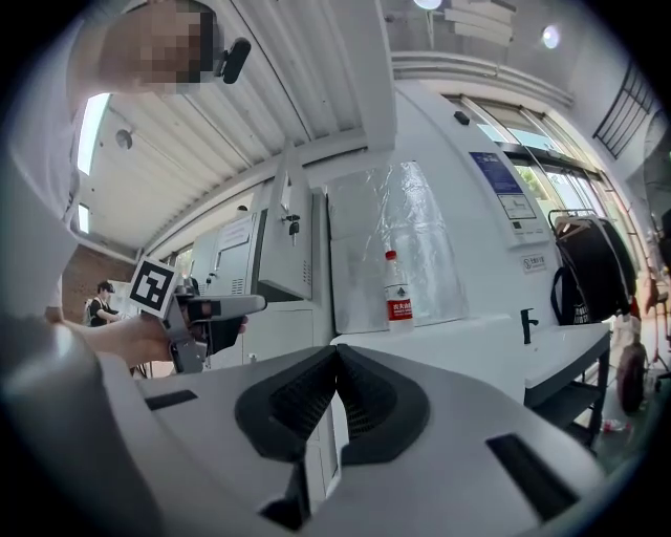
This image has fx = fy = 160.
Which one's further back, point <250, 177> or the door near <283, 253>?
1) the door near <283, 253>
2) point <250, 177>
2) point <250, 177>

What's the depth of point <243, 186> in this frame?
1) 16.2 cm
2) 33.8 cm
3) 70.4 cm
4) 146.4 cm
4) 146.4 cm

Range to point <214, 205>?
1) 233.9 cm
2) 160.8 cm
2) 160.8 cm

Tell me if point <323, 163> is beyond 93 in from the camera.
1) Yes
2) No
2) No

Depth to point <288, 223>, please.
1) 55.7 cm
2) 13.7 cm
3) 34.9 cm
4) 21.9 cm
3) 34.9 cm

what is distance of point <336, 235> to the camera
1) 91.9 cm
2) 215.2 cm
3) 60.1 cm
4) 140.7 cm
3) 60.1 cm

